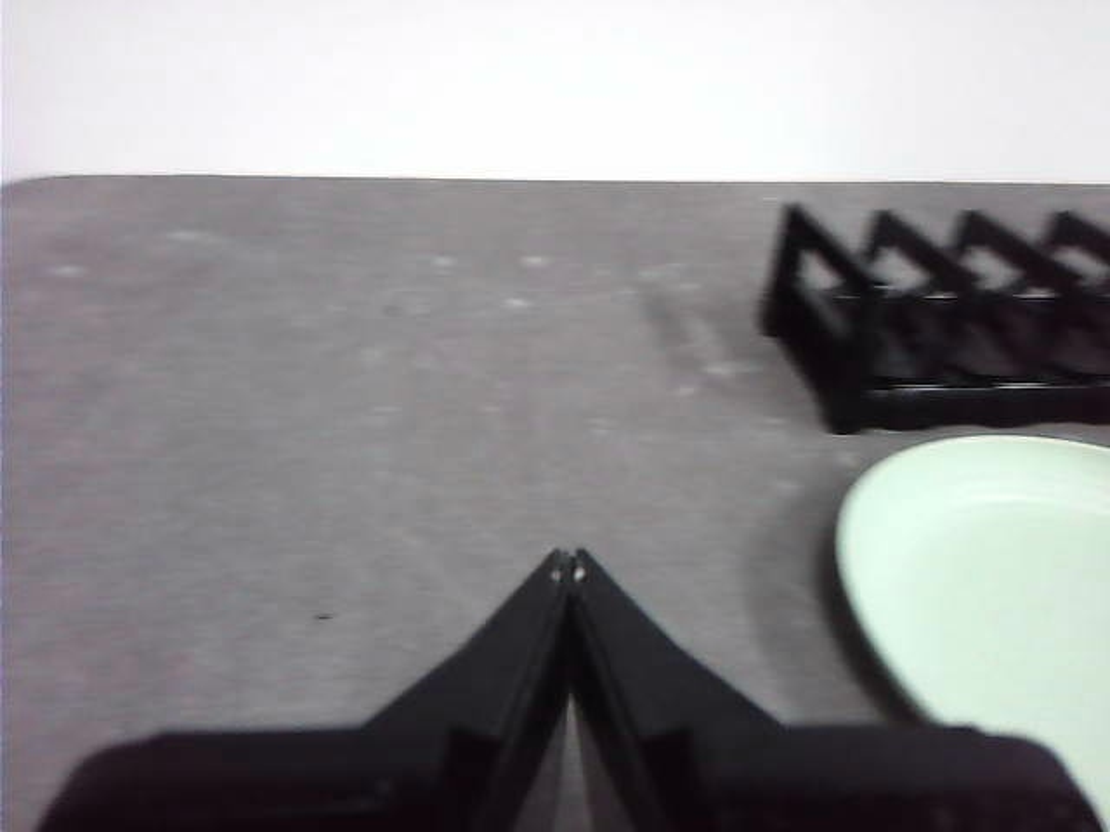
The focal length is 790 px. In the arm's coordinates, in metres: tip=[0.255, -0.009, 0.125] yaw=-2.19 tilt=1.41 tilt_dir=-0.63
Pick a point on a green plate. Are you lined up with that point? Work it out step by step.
Green plate: at (998, 598)
Spot straight below the gripper: below the image
Offset right in the image ≈ 0.164 m
Offset up in the image ≈ 0.117 m
Image right, in the arm's axes = (cos(yaw), sin(yaw)) = (cos(-2.19), sin(-2.19)) = (-0.580, -0.814)
Image up, in the arm's axes = (-sin(yaw), cos(yaw)) = (0.814, -0.580)
Move = offset right * image right + offset up * image up = 0.164 * (-0.580, -0.814) + 0.117 * (0.814, -0.580) = (0.000, -0.201) m
New position = tip + move = (0.255, -0.009) + (0.000, -0.201) = (0.255, -0.210) m
Length of the move = sqrt(0.000^2 + (-0.201)^2) = 0.201 m
Lined up (within 0.02 m)? 0.201 >= 0.02, so no
